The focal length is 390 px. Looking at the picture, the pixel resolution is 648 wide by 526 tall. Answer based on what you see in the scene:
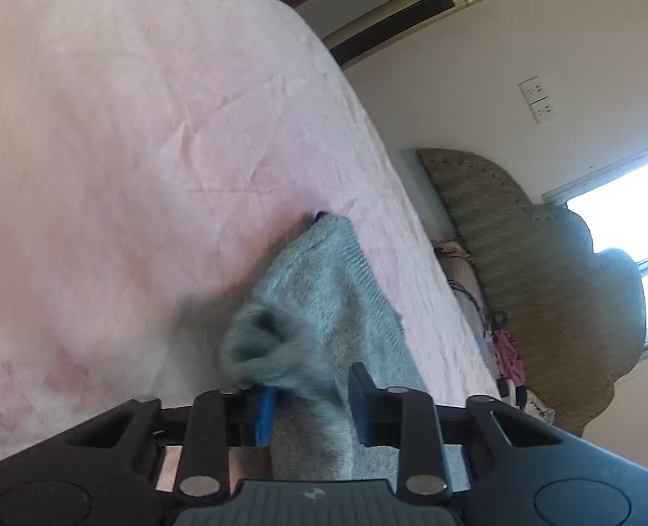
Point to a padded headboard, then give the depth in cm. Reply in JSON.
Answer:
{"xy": [541, 288], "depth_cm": 145.1}

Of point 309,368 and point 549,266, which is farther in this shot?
point 549,266

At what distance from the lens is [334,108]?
1.641ft

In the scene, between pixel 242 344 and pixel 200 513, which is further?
pixel 242 344

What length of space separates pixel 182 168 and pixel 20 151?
0.091 metres

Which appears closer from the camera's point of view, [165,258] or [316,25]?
[165,258]

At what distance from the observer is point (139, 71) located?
184 mm

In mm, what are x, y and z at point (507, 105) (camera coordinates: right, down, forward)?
(671, -579, 1214)

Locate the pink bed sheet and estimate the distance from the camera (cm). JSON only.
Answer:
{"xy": [87, 144], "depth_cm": 14.0}

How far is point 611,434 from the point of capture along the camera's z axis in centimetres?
169.1

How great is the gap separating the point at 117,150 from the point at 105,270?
6.1cm

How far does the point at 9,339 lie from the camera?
88 mm

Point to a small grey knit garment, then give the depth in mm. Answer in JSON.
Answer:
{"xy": [345, 288], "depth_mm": 270}

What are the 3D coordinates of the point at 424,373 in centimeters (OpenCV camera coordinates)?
(11.5, 12.4, 41.6)

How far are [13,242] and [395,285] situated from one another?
388 mm

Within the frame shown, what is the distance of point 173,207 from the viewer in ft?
0.578

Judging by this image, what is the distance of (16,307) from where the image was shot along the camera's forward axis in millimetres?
94

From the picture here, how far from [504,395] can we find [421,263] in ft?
2.979

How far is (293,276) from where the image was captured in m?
0.224

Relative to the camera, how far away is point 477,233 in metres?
1.428
